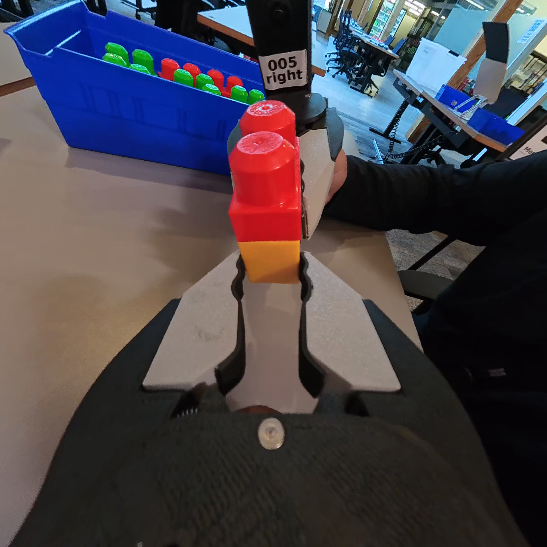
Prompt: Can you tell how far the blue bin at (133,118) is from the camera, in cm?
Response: 26.7 centimetres

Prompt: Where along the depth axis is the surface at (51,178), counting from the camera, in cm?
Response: 24.9 centimetres

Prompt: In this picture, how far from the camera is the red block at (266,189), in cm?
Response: 9.2 centimetres

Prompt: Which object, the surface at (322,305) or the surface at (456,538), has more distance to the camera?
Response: the surface at (322,305)

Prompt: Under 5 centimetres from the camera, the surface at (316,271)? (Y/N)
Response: N

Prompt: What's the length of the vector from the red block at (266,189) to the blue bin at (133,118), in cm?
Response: 27.8 centimetres

